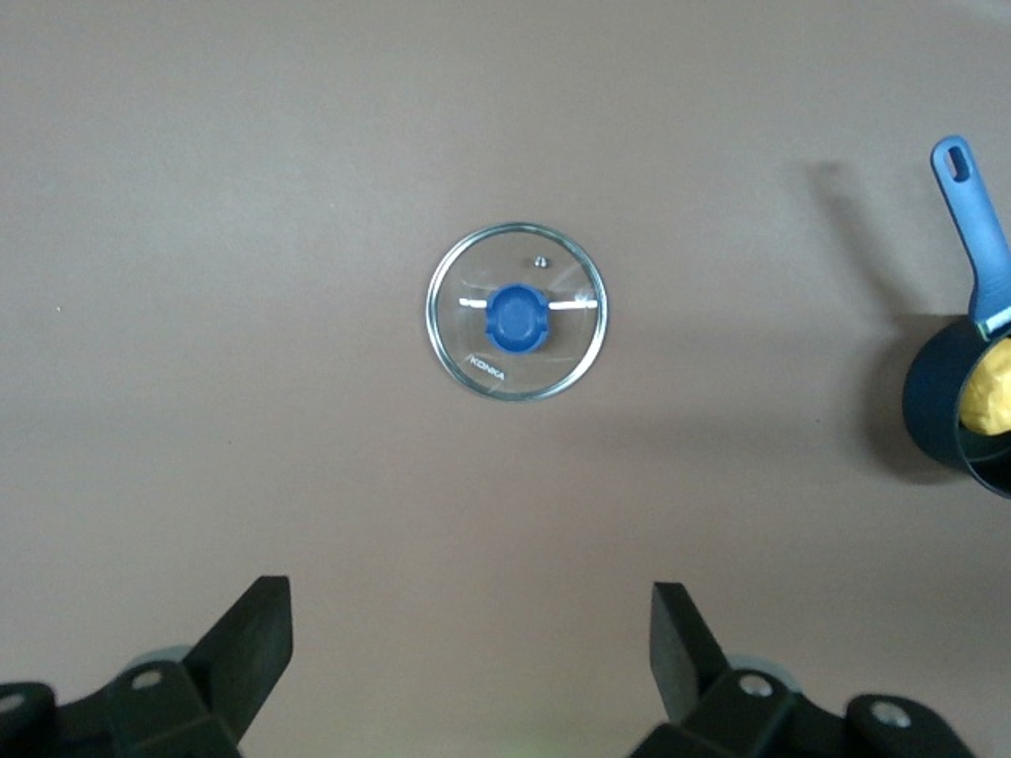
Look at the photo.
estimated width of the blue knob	5.2 centimetres
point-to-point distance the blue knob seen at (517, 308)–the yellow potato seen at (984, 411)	45.0 centimetres
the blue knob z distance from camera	53.5 centimetres
